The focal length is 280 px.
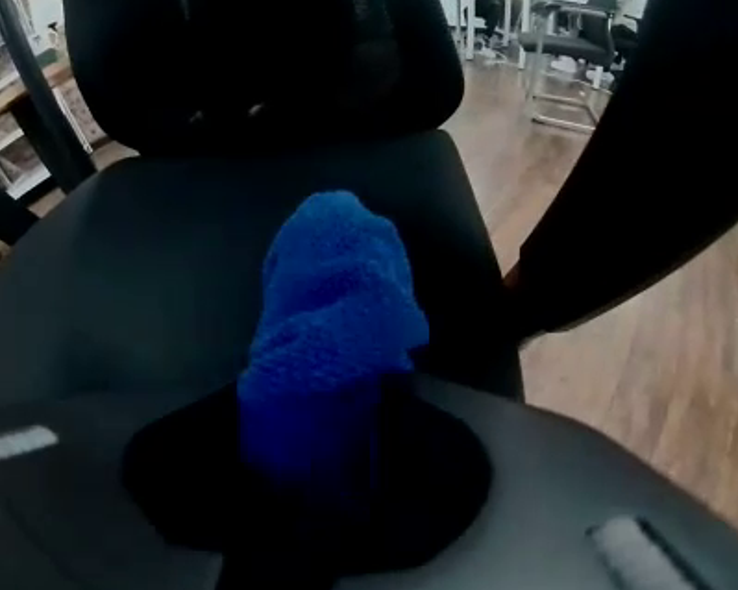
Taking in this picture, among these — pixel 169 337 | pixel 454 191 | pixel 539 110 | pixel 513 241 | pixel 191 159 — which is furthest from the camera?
pixel 539 110

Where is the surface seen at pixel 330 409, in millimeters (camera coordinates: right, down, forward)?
(-11, 34, 83)

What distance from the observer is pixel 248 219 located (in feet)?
0.670

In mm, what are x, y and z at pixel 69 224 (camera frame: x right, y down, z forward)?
(-332, -58, 199)

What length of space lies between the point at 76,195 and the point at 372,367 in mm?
424

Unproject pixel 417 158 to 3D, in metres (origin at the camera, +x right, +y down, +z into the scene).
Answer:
(0.047, -0.119, 0.230)

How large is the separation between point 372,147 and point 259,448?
0.261 metres

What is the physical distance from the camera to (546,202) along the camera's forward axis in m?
0.965

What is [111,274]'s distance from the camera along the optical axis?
16.9 cm

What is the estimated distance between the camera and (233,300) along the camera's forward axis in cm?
16.2

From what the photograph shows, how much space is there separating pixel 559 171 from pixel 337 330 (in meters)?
1.405

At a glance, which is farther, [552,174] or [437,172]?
[552,174]

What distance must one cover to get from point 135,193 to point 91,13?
239mm

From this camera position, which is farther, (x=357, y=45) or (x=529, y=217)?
(x=529, y=217)

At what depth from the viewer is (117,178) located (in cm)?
24.9

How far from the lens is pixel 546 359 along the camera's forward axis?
65.3 cm

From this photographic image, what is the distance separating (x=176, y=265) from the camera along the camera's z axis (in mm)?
177

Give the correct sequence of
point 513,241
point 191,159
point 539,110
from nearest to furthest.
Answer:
point 191,159, point 513,241, point 539,110

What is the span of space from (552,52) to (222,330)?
1.822 meters

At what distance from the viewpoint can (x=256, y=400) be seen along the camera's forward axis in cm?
8.0

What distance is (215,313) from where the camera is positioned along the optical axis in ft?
0.513

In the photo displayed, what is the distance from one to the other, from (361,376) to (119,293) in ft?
0.641

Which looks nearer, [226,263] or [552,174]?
[226,263]
